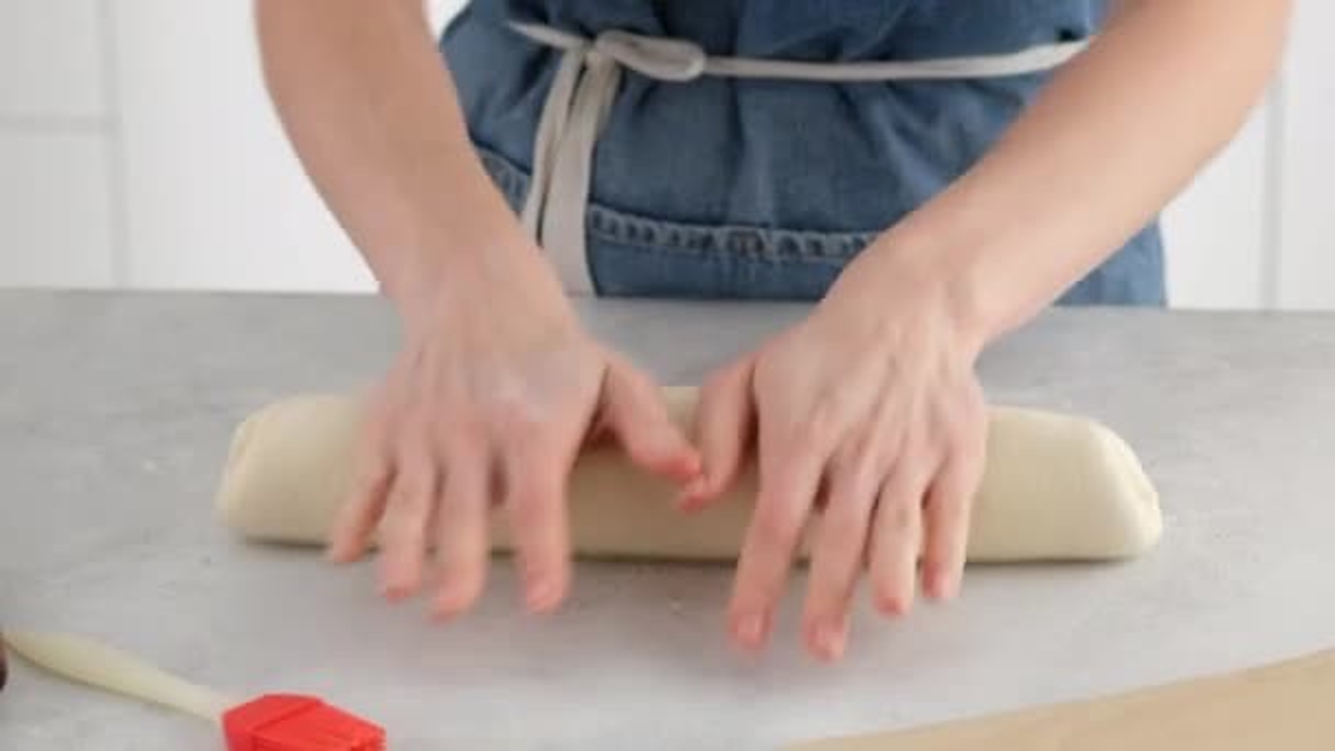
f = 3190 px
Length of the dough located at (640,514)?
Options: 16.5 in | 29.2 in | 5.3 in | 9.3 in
16.5 in
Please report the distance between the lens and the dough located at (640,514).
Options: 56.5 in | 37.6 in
56.5 in
